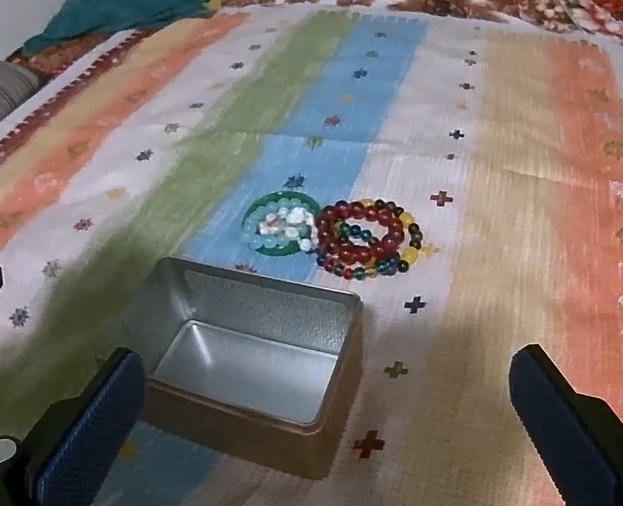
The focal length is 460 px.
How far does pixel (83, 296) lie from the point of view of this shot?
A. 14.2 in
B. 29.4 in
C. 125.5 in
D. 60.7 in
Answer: A.
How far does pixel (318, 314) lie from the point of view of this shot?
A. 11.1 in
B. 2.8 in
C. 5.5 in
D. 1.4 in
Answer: A.
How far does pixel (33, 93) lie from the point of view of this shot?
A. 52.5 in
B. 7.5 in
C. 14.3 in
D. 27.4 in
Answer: D.
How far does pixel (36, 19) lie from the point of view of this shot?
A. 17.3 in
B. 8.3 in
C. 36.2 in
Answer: C.
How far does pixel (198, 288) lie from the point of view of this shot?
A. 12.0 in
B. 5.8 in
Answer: A.
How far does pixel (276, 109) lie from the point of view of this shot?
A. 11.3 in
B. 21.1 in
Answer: B.
